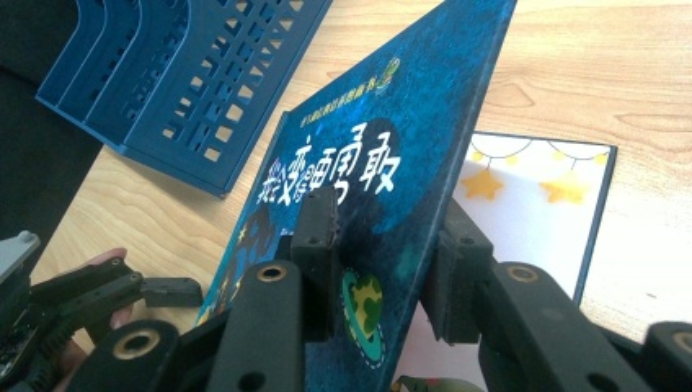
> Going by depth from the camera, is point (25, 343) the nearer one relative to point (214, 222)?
yes
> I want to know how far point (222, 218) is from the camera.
around 29.1cm
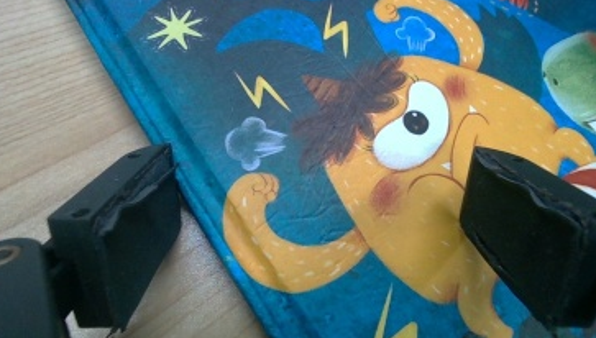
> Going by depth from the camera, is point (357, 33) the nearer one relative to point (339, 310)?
no
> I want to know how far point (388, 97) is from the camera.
around 11.2cm
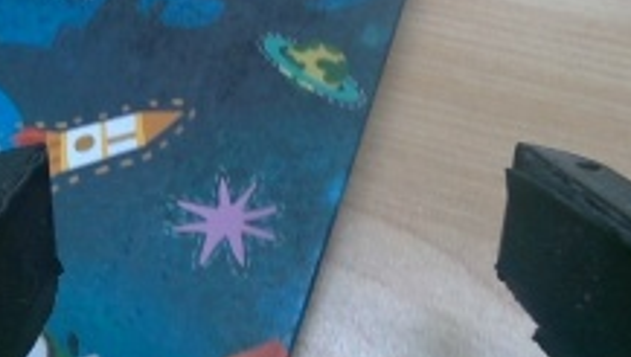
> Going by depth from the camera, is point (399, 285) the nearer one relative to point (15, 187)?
no
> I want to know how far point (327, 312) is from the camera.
around 13.7cm
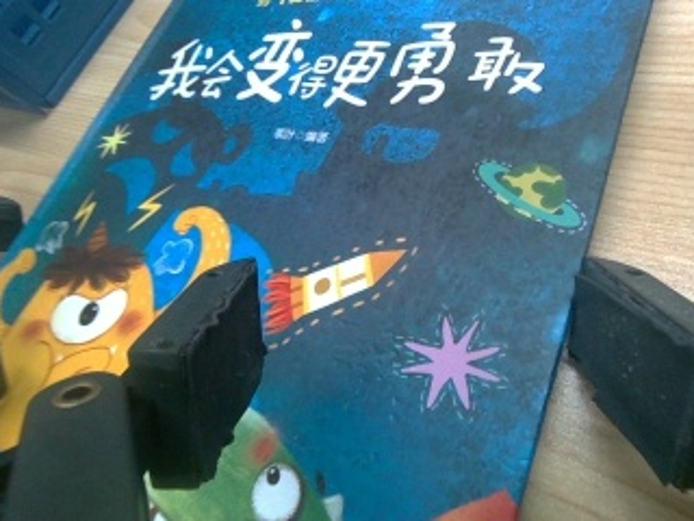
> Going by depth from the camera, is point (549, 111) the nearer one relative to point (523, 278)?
no
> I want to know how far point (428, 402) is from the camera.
around 9.2cm
